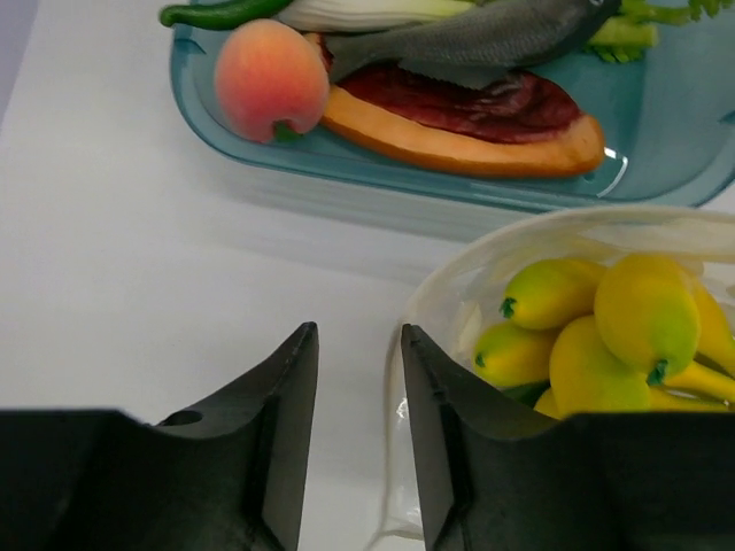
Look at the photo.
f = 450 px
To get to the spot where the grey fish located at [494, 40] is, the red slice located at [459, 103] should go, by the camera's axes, 2 centimetres right, 4 centimetres up and 2 centimetres back.
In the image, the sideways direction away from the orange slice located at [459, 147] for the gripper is left.
